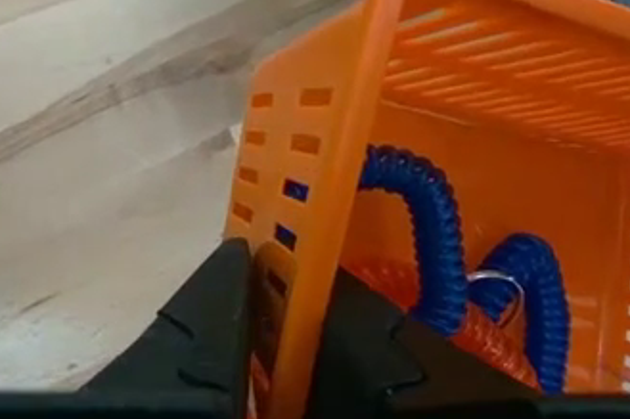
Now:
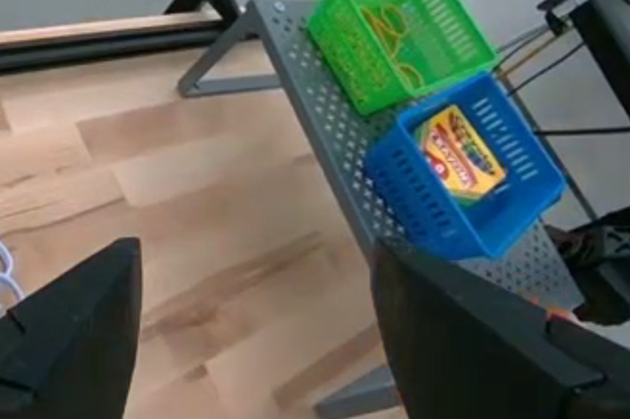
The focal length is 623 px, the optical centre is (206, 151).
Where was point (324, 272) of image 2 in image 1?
hidden
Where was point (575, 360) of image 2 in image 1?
on the gripper
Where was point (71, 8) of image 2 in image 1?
out of view
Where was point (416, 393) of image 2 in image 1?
on the gripper
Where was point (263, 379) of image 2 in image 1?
hidden
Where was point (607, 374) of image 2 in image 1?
on the gripper
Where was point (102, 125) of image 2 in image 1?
out of view
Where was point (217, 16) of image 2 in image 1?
out of view
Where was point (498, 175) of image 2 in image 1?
out of view
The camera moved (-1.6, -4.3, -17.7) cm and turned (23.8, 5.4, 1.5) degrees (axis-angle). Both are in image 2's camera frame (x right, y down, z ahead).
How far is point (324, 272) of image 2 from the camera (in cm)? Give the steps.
Match in image 1: hidden, so can't triangulate
Depth by eye ≈ 58.5 cm
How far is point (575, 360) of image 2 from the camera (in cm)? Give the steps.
Match in image 1: it moves with the camera, so can't triangulate
Depth by eye ≈ 6.4 cm
